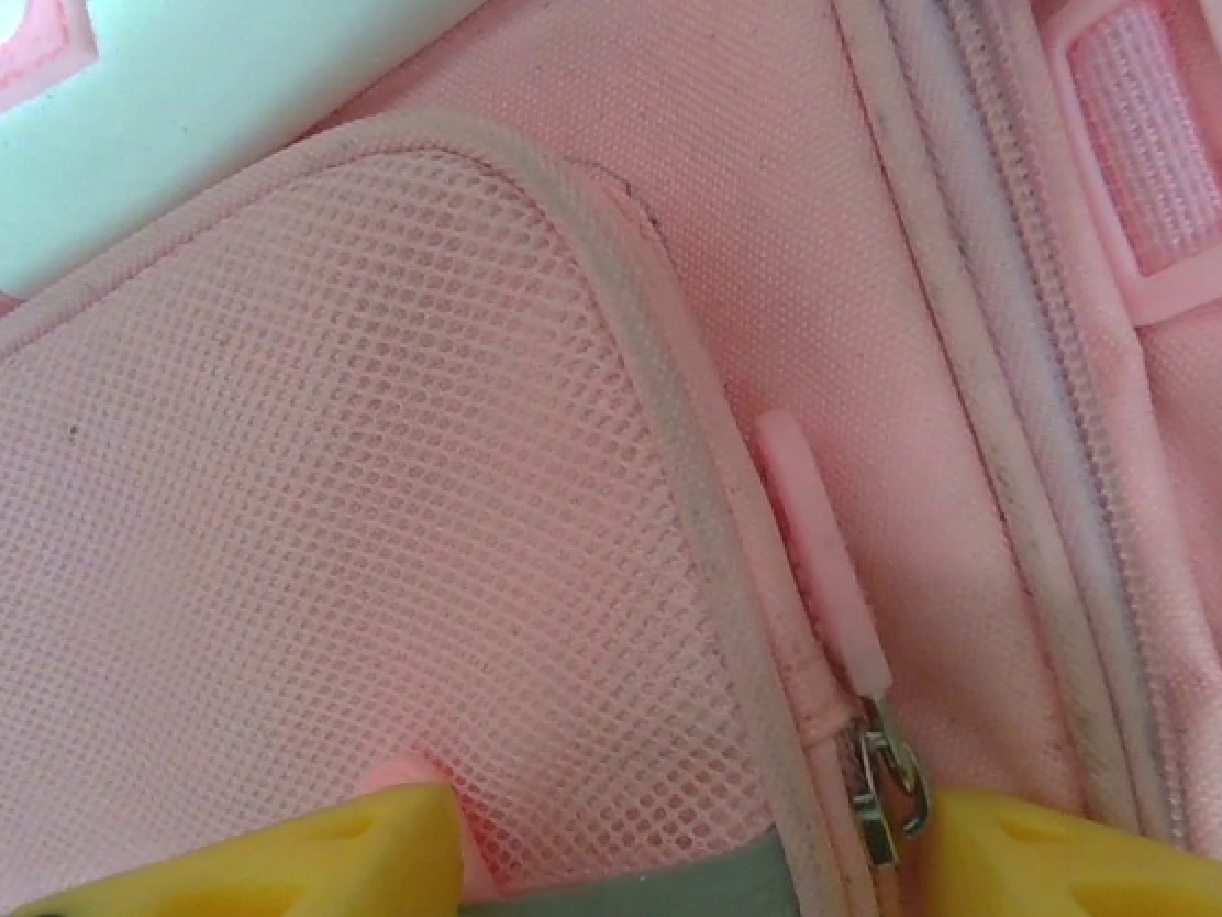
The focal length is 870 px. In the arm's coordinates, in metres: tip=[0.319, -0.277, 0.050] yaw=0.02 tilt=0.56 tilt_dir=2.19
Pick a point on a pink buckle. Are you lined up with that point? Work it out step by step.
Pink buckle: at (1203, 161)
Spot straight below the gripper: (688, 825)
Error right in the picture: about 0.049 m
Error up in the picture: about 0.067 m
Picture right, in the arm's axes = (cos(yaw), sin(yaw)) = (cos(0.02), sin(0.02)) = (1.000, 0.020)
Picture up, in the arm's axes = (-sin(yaw), cos(yaw)) = (-0.020, 1.000)
Move = error right * picture right + error up * picture up = 0.049 * (1.000, 0.020) + 0.067 * (-0.020, 1.000) = (0.048, 0.068) m
Target = tip + move = (0.319, -0.277) + (0.048, 0.068) = (0.367, -0.209) m
Length of the move = sqrt(0.048^2 + 0.068^2) = 0.083 m
Lined up (within 0.02 m)? 0.083 >= 0.02, so no
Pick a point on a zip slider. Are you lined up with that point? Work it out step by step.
Zip slider: at (886, 766)
Spot straight below the gripper: (688, 825)
Error right in the picture: about 0.020 m
Error up in the picture: about 0.008 m
Picture right, in the arm's axes = (cos(yaw), sin(yaw)) = (cos(0.02), sin(0.02)) = (1.000, 0.020)
Picture up, in the arm's axes = (-sin(yaw), cos(yaw)) = (-0.020, 1.000)
Move = error right * picture right + error up * picture up = 0.020 * (1.000, 0.020) + 0.008 * (-0.020, 1.000) = (0.020, 0.008) m
Target = tip + move = (0.319, -0.277) + (0.020, 0.008) = (0.339, -0.269) m
Length of the move = sqrt(0.020^2 + 0.008^2) = 0.022 m
Lined up (within 0.02 m)? 0.022 >= 0.02, so no
